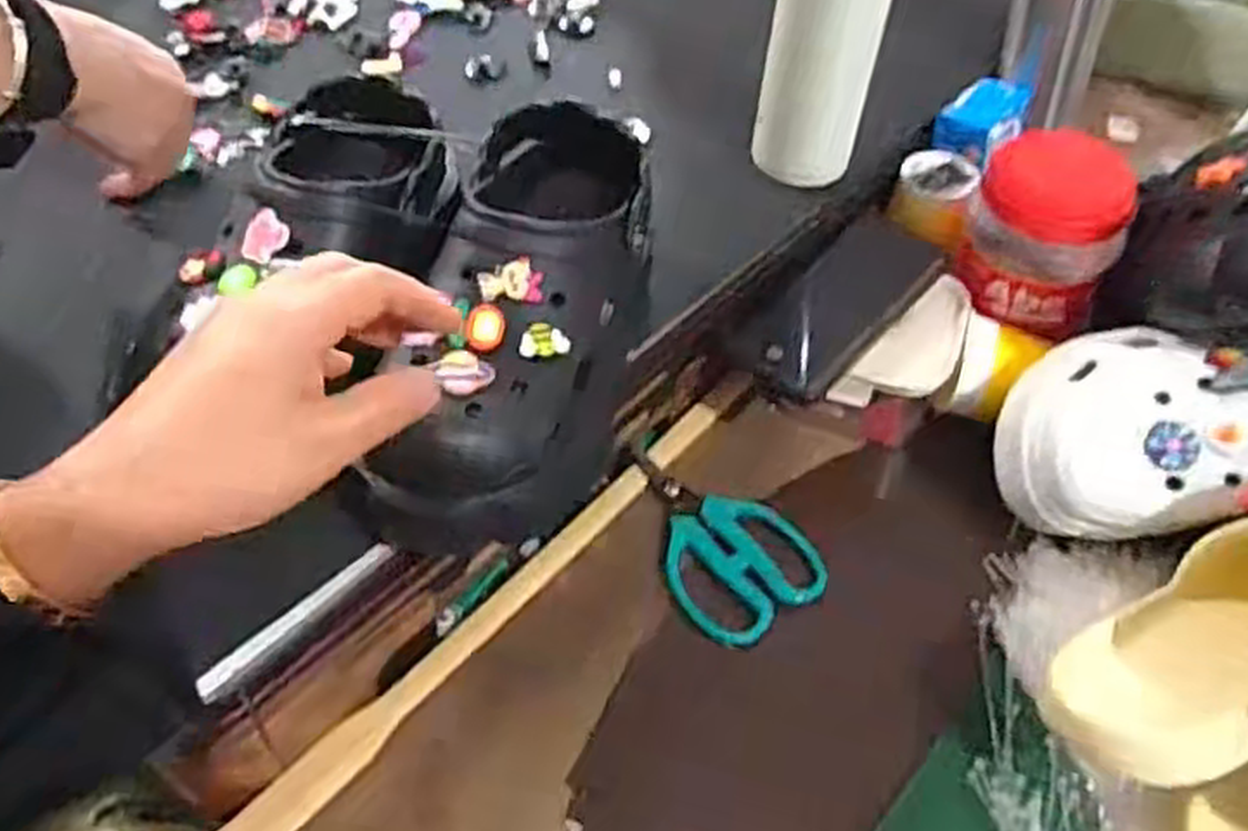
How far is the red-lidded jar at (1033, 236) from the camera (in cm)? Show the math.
Endpoints: (1082, 130), (1006, 325)
Real size ≈ 13.2 cm
Size in pixels = √((1082 - 1006)² + (325 - 130)²) = 209 px
Focal length ≈ 1030 px
Depth = focal length · real size / size in pixels = 1030 · 13.2 / 209 = 65.1 cm
